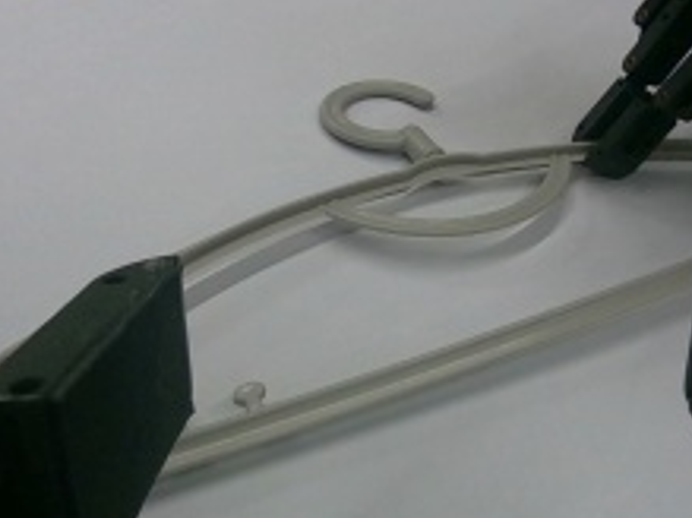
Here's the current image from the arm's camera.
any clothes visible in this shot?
No, no clothes visible.

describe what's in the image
A light grey plastic clothes hanger lies on a pale surface, with dark gripper parts at the left and right edges of the frame.

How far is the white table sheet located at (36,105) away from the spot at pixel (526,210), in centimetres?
roughly 23.7 centimeters

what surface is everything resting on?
A plain white or pale grey surface.

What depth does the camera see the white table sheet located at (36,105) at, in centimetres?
roughly 33.5 centimeters

